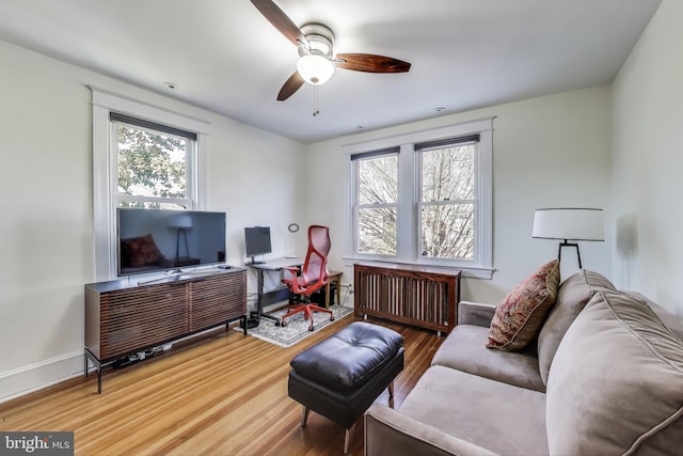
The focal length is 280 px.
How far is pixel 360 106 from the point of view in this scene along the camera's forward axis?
3100 mm

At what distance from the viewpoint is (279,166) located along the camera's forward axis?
4.18m

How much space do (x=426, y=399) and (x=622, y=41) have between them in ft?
8.93

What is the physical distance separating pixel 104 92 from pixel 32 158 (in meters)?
0.78

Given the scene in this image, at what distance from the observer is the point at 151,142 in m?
2.84

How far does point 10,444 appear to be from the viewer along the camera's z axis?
1.58 meters

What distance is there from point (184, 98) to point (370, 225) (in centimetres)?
273

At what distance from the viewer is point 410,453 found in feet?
2.89

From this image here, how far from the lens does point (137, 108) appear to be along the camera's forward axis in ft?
8.67

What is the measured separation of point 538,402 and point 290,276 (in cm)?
299

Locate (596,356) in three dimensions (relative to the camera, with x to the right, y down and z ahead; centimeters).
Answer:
(76, 38, 84)

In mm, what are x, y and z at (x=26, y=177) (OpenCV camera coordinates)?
(-2360, -375, 2092)

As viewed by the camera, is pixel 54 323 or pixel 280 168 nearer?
pixel 54 323

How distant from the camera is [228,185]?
3480mm

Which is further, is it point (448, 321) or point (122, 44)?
point (448, 321)

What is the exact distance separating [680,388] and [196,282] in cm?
297

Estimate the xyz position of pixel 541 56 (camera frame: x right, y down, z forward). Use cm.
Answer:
(155, -133, 216)

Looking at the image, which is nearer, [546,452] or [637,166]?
[546,452]

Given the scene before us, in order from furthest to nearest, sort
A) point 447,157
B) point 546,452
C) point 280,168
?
point 280,168 → point 447,157 → point 546,452

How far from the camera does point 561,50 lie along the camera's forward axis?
6.85 feet

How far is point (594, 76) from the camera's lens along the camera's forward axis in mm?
2443

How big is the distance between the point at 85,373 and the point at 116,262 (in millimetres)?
915

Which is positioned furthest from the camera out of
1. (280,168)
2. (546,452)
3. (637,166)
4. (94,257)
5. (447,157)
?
(280,168)
